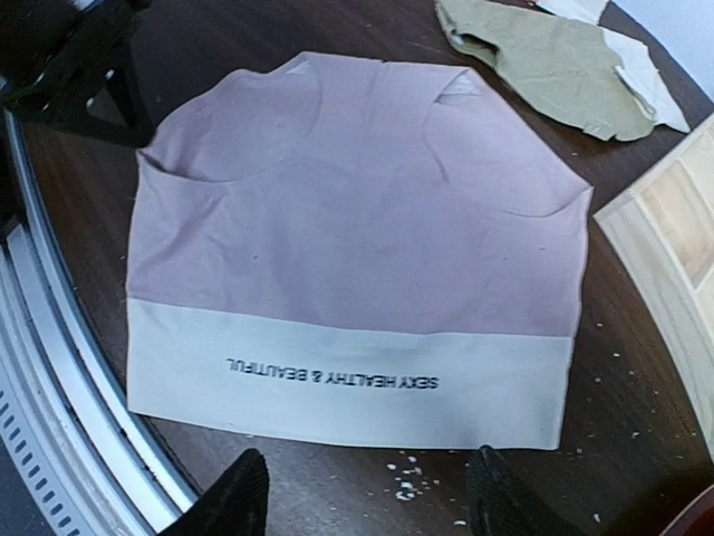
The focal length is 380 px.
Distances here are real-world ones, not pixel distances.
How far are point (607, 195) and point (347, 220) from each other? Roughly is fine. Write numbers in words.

twenty-two centimetres

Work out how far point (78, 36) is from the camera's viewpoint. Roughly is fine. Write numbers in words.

twelve centimetres

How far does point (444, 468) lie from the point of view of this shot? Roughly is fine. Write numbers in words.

twenty-one centimetres

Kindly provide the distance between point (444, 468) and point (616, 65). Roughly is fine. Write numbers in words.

forty-two centimetres

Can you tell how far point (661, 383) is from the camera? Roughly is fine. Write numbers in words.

twenty-three centimetres

